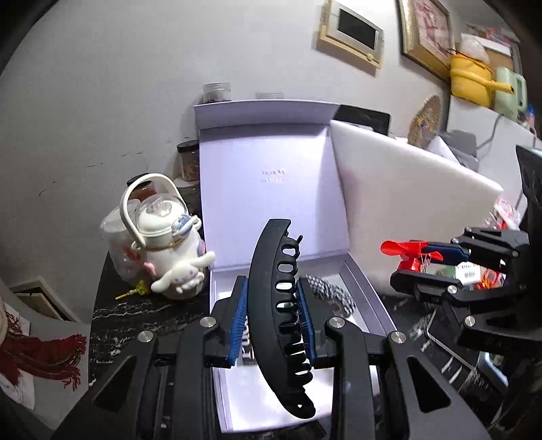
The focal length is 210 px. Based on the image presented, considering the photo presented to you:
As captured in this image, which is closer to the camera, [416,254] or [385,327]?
[416,254]

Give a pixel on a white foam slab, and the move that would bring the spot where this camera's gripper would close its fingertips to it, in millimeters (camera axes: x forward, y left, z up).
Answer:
(399, 203), offset (113, -178, 70)

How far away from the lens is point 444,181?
0.617 ft

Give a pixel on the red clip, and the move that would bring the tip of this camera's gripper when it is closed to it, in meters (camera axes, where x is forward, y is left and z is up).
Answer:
(402, 249), offset (0.001, -0.099, 0.020)

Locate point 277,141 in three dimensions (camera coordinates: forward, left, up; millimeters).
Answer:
(312, -12, 139)

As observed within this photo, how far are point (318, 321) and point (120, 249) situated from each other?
0.312m

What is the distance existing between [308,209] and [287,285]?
20.6 centimetres

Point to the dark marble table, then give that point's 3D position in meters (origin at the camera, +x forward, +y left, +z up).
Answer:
[135,314], at (0.275, 0.226, -0.144)

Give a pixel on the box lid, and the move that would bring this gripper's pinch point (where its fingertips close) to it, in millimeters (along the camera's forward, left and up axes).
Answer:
(268,190), offset (175, 2, 92)

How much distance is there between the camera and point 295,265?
127 millimetres

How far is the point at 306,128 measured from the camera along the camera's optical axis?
32.0cm

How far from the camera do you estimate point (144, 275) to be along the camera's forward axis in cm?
29.9

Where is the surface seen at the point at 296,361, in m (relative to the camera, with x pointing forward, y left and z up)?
(0.093, -0.014, -0.069)

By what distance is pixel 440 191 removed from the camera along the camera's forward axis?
0.199 metres

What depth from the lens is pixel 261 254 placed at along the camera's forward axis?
12.4 cm

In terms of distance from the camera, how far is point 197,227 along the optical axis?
0.949ft

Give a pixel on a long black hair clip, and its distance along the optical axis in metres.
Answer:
(271, 270), 0.117 metres

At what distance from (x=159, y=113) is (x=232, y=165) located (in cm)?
24.5

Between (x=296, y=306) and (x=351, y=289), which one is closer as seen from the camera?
(x=296, y=306)

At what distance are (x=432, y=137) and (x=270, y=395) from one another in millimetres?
677

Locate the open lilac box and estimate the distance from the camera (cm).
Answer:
(368, 301), 26.7 cm

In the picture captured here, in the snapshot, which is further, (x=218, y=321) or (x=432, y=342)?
(x=432, y=342)

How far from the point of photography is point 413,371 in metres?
0.048
